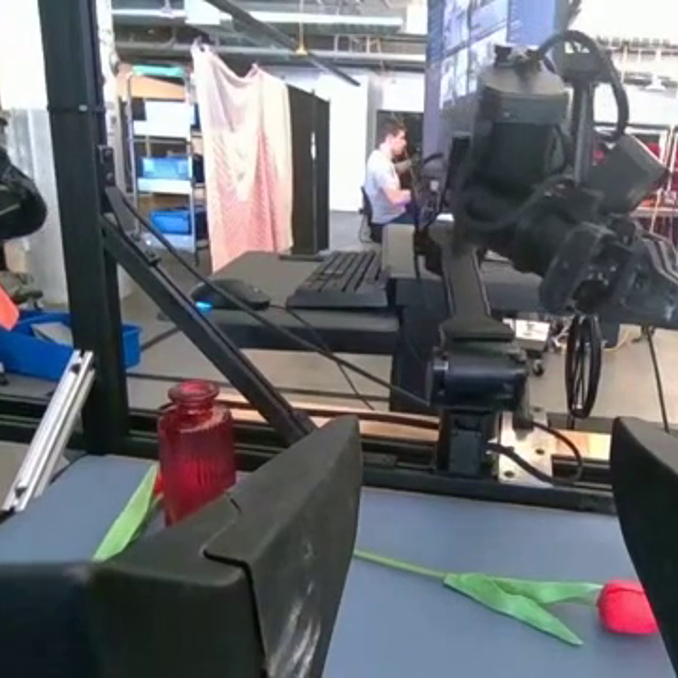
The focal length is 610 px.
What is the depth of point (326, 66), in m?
4.713
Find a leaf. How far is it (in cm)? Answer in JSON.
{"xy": [505, 596], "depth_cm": 43.6}
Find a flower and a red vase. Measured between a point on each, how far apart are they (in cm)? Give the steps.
Flower: pixel (626, 614), depth: about 41.1 cm
Red vase: pixel (194, 417), depth: about 43.1 cm
Difference across the image: about 32.8 cm
Depth difference = 43.1 - 41.1 = 2.0 cm
Distance = sqrt(difference across the image^2 + depth difference^2) = sqrt(32.8^2 + 2.0^2) = 32.9 cm
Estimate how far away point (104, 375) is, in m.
0.588
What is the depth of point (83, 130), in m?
0.518
